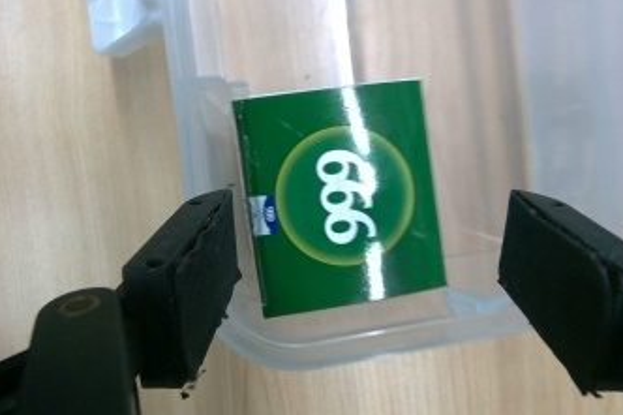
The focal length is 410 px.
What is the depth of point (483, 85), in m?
0.25
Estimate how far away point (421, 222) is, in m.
0.16
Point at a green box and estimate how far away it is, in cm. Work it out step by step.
Position in the image: (333, 141)
Edges: (327, 91), (354, 303)
Size in pixels = √((354 - 327)² + (303 - 91)²) = 214 px
Physical size ≈ 8.3 cm
Depth = focal length · physical size / size in pixels = 410 · 8.3 / 214 = 15.9 cm
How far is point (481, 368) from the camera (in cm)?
25.1
